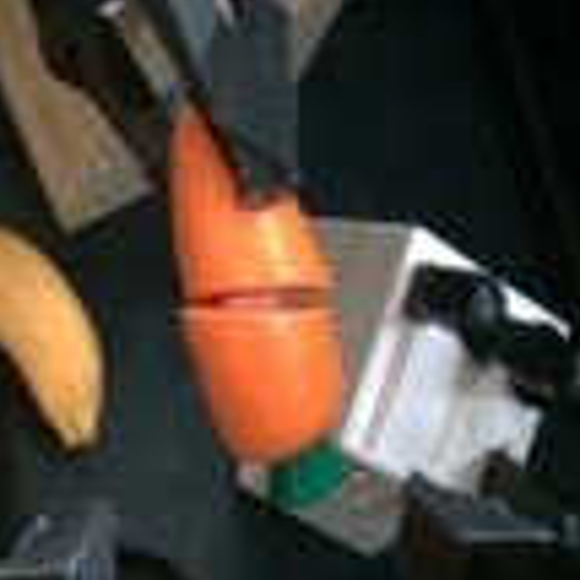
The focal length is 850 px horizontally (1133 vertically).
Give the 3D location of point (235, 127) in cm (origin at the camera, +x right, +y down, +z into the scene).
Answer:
(-1.2, -2.5, 18.4)

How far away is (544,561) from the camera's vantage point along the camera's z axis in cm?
10.8

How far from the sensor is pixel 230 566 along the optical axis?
39.0 cm

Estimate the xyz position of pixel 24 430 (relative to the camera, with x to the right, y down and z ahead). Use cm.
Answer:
(-11.8, 4.6, 36.6)

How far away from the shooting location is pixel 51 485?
1.190 feet

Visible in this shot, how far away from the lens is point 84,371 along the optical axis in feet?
1.159

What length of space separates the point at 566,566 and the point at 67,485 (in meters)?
0.295

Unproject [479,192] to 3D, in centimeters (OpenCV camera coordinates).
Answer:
(12.1, -4.6, 57.1)

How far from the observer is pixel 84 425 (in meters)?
0.357

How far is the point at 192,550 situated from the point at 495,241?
0.273 m

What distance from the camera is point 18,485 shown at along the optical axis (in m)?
0.356

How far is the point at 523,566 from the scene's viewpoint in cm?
10.6

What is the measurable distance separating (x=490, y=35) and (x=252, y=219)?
18.16 inches

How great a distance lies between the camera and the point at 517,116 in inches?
23.32

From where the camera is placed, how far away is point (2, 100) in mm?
421
